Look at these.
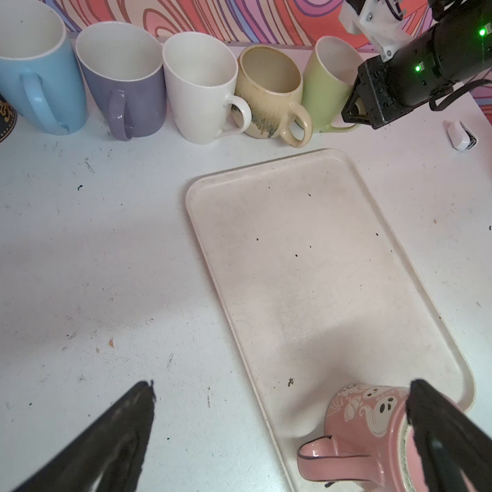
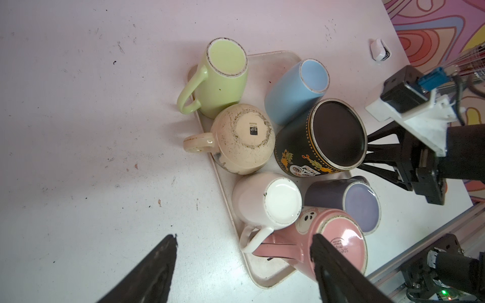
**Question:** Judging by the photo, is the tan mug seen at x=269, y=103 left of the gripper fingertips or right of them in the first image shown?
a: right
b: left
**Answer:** b: left

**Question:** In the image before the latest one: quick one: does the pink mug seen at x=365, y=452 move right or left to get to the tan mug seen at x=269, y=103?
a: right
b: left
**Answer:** b: left

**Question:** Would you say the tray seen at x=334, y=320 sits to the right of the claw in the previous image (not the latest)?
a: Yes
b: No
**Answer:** a: Yes

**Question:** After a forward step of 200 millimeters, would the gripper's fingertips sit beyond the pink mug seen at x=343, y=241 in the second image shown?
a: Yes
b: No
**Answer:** a: Yes

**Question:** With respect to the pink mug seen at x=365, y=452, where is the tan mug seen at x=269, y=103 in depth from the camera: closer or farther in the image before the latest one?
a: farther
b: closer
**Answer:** a: farther

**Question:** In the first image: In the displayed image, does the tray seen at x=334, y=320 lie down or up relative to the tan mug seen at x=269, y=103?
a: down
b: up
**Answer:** a: down

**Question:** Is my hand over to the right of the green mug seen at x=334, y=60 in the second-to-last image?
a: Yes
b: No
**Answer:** b: No

